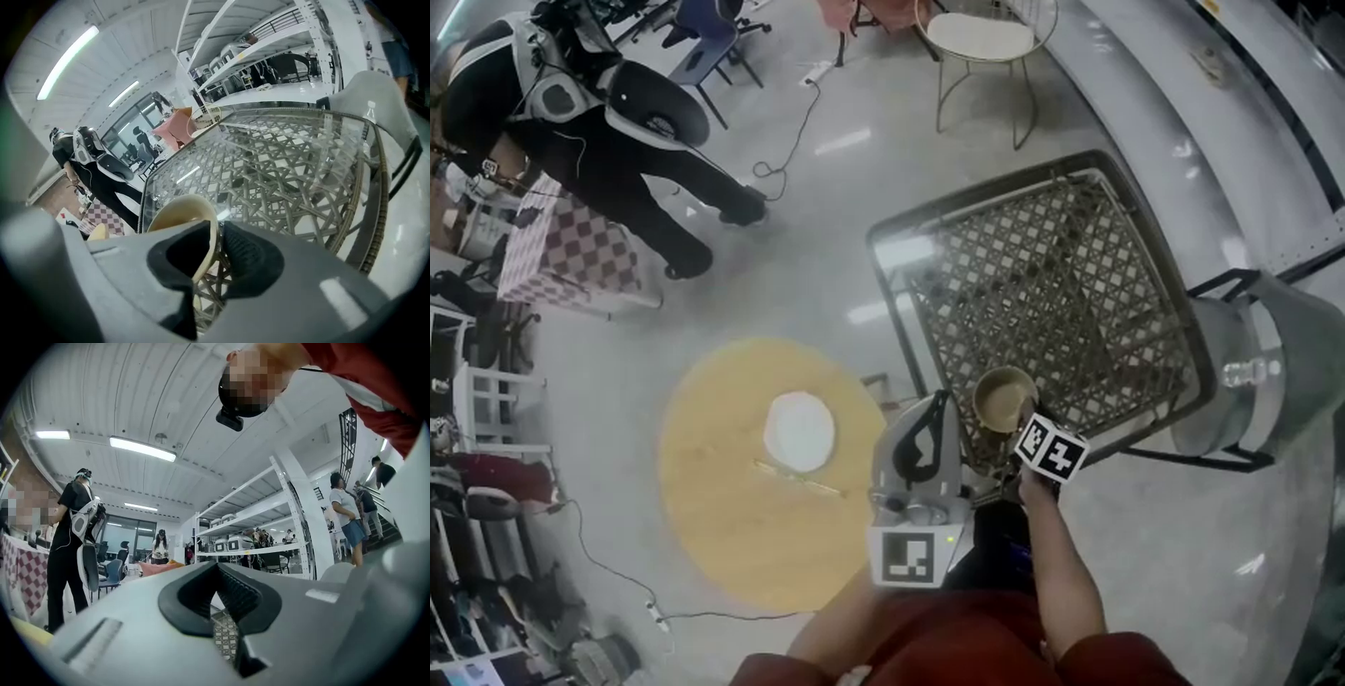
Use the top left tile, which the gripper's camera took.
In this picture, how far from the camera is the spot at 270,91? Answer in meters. 0.744 m from the camera.
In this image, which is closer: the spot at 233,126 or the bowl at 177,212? The bowl at 177,212.
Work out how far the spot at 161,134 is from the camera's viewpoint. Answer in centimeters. 151.7 cm.
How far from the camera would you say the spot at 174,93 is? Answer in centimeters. Looks like 366.3 cm.
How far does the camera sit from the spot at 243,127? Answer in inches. I'd say 14.2 in.
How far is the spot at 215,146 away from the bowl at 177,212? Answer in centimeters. Approximately 26.4 cm.
